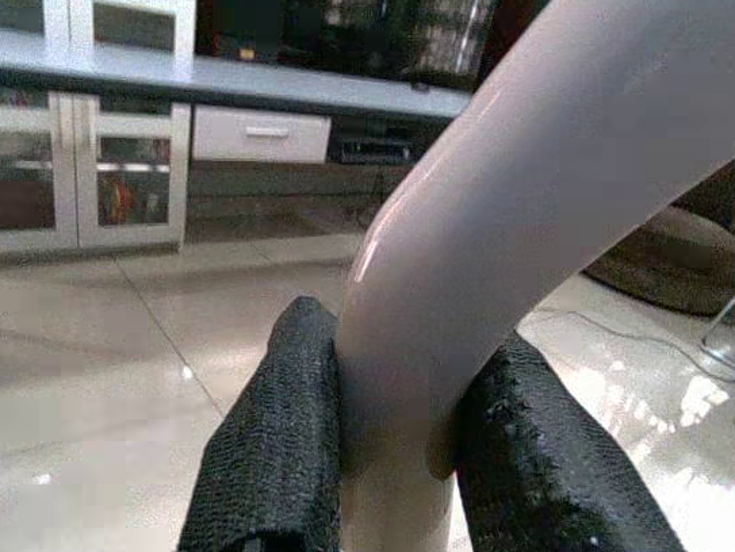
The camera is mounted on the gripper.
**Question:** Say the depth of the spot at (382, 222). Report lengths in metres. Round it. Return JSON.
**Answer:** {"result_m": 0.07}

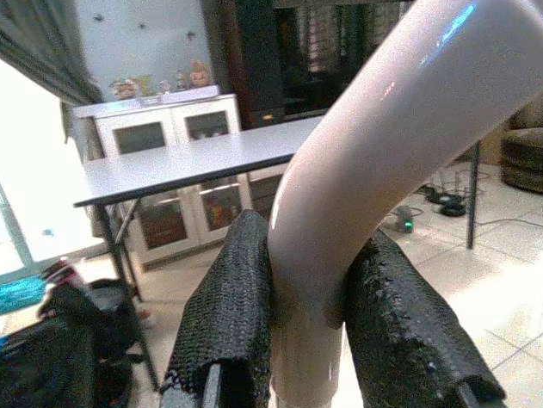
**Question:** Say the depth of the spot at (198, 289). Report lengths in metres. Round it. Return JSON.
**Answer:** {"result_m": 0.07}

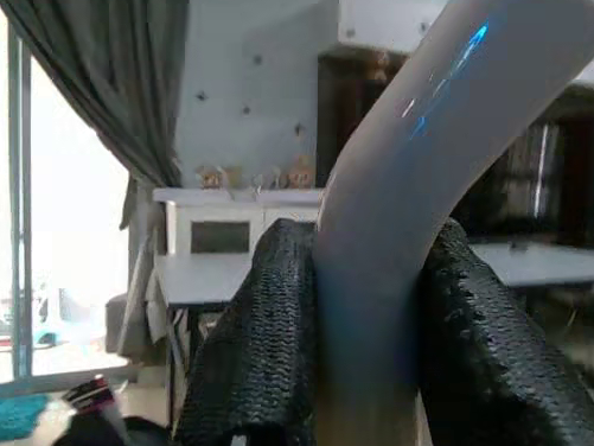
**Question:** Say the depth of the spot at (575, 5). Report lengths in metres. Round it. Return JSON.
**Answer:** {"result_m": 0.06}

